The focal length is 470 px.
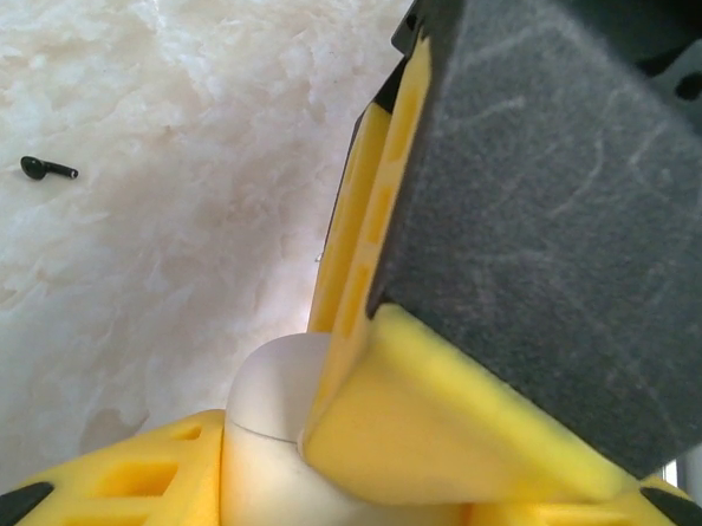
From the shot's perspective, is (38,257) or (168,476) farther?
(38,257)

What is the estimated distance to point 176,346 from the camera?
0.257 meters

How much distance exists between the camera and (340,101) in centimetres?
38.0

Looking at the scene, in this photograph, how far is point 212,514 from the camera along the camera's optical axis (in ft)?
0.234

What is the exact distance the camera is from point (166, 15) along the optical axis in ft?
1.343

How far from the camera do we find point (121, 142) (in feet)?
1.075

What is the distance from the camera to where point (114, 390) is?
0.240 m

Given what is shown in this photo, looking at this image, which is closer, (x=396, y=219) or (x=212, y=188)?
(x=396, y=219)

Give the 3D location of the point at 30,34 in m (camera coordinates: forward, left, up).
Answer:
(0.373, 0.264, 0.188)

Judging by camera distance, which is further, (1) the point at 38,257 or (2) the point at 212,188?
(2) the point at 212,188

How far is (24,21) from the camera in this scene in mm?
381

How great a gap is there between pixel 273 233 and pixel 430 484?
25.5cm

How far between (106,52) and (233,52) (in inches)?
4.01

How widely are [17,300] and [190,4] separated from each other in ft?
1.019

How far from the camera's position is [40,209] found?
29.0cm

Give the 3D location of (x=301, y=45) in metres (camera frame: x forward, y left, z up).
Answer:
(0.412, 0.044, 0.193)

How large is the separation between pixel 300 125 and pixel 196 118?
0.258 feet

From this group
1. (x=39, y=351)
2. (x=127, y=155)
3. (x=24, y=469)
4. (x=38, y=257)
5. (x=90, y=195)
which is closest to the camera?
(x=24, y=469)

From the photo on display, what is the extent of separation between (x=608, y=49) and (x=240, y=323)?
0.249 meters

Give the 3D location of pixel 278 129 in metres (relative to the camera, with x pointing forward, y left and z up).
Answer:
(0.354, 0.056, 0.102)

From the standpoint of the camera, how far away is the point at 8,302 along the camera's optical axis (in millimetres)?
257

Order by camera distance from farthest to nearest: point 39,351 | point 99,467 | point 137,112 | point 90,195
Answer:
1. point 137,112
2. point 90,195
3. point 39,351
4. point 99,467

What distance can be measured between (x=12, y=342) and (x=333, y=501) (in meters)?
0.251
